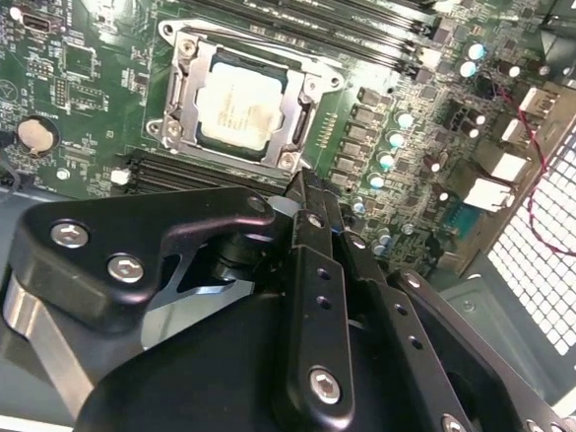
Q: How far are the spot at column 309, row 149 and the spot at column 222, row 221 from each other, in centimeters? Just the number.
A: 15.2
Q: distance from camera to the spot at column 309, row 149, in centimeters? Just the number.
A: 23.9
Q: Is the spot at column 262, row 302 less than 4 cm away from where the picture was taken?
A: no
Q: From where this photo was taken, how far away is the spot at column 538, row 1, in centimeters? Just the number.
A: 20.0
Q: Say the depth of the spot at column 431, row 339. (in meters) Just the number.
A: 0.102
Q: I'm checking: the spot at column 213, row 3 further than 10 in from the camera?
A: no
